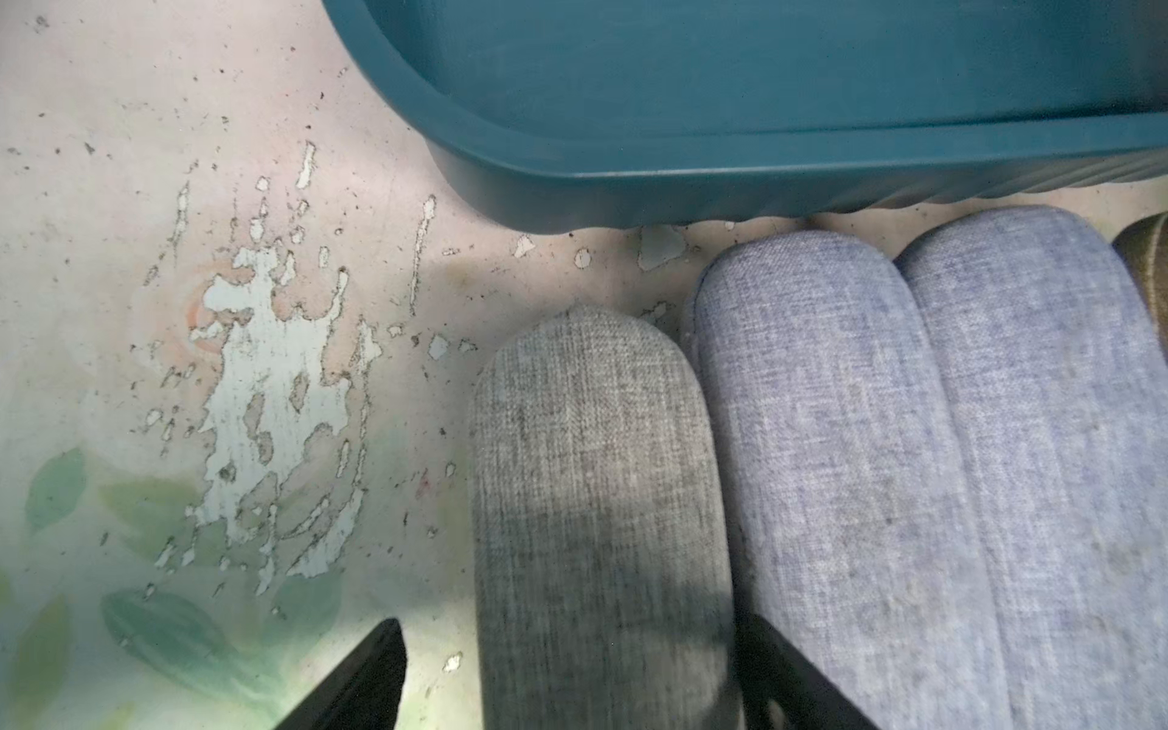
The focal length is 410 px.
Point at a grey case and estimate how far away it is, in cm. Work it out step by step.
Pixel: (594, 481)
Opposite edges: (473, 527), (723, 514)
Apparent size = √((723 − 473)² + (527 − 514)²) = 250 px
Physical size ≈ 5.3 cm
Distance = focal length × physical size ÷ apparent size = 410 × 5.3 ÷ 250 = 8.7 cm
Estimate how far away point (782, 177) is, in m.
0.09
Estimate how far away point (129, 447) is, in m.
0.14
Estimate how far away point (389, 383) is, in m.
0.15
